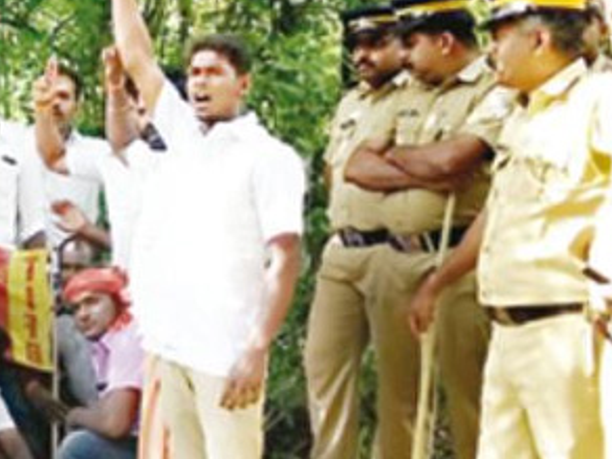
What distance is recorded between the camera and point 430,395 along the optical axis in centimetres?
564

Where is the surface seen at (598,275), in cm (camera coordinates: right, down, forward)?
(75, 12, 404)

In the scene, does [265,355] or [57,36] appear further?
[57,36]

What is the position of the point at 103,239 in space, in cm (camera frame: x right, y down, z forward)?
(-92, 5, 683)

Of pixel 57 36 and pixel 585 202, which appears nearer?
pixel 585 202

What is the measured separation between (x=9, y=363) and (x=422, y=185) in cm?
209

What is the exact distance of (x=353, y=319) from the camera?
20.7 ft

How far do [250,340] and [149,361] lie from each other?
0.58 metres

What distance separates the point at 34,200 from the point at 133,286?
5.83 feet

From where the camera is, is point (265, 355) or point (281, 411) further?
point (281, 411)

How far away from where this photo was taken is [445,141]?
564 cm

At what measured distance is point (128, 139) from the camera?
253 inches

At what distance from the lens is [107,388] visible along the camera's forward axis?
20.0 ft

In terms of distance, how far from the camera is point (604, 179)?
462 centimetres

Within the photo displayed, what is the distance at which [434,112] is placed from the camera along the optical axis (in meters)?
5.92

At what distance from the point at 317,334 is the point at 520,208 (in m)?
1.75

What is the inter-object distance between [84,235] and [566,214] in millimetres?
2769

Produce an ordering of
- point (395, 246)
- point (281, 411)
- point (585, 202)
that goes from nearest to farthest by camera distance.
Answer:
point (585, 202)
point (395, 246)
point (281, 411)

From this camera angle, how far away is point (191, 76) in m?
4.95

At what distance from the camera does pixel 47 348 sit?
6524 mm

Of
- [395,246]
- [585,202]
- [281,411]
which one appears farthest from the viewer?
[281,411]

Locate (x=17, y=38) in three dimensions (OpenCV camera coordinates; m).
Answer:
(-1.28, -0.85, 6.67)

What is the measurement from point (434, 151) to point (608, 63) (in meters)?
0.91
